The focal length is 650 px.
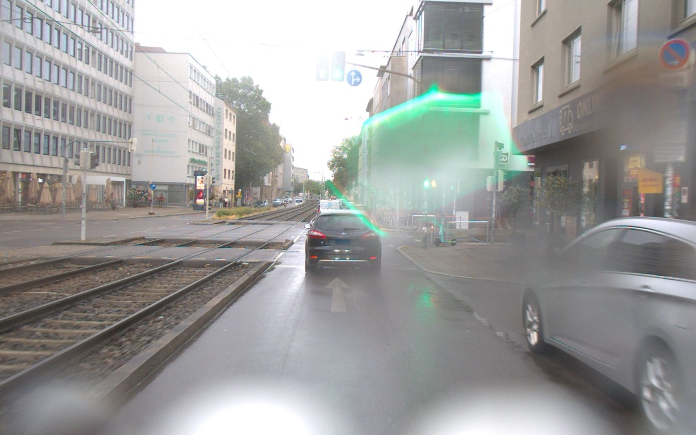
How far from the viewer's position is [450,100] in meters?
41.1

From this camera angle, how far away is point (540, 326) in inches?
279

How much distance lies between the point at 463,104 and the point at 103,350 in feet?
119

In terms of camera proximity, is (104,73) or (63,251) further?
(104,73)

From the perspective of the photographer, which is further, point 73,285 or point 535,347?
point 73,285

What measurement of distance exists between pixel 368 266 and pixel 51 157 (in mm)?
56048

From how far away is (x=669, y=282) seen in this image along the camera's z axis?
452cm

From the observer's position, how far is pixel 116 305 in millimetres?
10638

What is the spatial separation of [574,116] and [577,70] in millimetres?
1734

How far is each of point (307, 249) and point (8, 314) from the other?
20.7 feet

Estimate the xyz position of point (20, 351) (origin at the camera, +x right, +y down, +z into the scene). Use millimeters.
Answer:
(-3656, 1430, 7263)

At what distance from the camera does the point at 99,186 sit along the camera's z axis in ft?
236

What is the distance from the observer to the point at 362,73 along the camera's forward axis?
23.6 metres

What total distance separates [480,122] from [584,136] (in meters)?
23.9

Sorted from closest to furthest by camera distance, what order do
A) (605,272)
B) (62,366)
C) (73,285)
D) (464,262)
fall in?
(605,272) → (62,366) → (73,285) → (464,262)

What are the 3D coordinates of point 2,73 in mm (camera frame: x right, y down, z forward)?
(-27913, -11122, 52384)

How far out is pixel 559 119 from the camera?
19013mm

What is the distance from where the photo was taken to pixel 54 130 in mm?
62337

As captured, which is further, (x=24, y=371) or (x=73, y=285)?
(x=73, y=285)

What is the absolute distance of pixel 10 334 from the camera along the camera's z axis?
8.18 m

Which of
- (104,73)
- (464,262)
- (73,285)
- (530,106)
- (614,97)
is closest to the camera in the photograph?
(73,285)

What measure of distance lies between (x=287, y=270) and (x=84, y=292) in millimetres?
5321

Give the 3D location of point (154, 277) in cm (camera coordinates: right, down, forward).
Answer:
(-447, 133, 1498)
